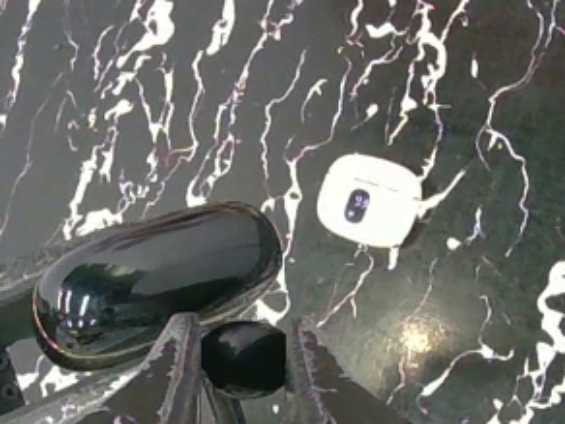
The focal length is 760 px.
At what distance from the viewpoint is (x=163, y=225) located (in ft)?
0.506

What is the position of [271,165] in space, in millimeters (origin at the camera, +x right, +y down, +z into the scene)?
(-7, -27, 453)

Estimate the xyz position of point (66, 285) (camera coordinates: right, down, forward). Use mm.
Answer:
(-42, 14, 144)

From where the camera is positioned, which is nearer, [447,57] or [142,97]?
[447,57]

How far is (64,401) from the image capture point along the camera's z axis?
15.8 cm

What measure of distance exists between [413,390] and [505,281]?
0.237 ft

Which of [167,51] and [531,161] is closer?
[531,161]

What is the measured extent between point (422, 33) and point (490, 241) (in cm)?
12.4

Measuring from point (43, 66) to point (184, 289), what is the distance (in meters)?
0.453

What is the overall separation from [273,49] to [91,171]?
0.151 m

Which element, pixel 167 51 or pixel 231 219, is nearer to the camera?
pixel 231 219

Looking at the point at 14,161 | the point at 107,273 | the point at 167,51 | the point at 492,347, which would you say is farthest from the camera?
the point at 14,161

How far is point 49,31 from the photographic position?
563mm

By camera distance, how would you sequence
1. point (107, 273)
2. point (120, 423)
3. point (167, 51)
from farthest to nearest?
1. point (167, 51)
2. point (107, 273)
3. point (120, 423)

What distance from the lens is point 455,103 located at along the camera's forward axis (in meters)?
0.411

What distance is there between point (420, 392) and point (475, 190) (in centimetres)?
10.7

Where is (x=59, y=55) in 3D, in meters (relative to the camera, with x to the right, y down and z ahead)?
(-0.164, -0.115, 0.554)

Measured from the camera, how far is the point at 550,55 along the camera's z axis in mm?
394

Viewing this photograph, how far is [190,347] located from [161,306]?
0.026 metres

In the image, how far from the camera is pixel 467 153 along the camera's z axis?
1.321 feet

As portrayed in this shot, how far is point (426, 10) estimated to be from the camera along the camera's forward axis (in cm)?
43.0

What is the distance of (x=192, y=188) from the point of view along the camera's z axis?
0.475 meters

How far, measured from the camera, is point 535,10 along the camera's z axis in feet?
1.321
